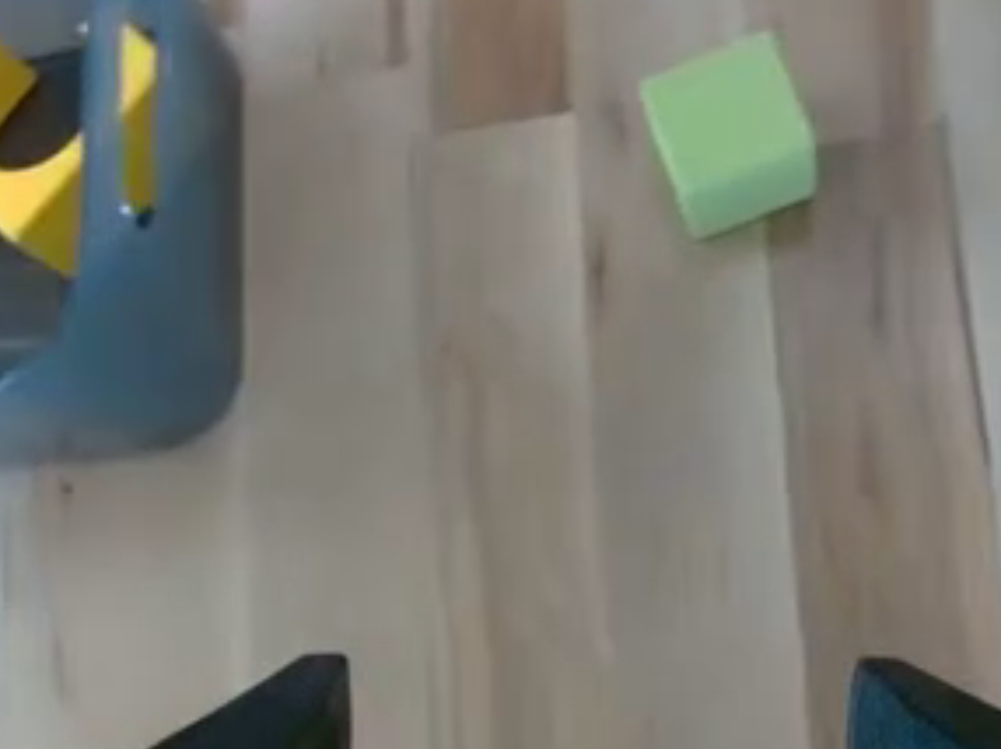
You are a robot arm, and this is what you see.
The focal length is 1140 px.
If I'm looking through this camera, how far away is the light green cube located at (729,134)?
1) 10 inches 2) 15 inches
1) 10 inches
More than 0.6 inches wide: is that true of the light green cube located at (729,134)?
1) Yes 2) No
1) Yes
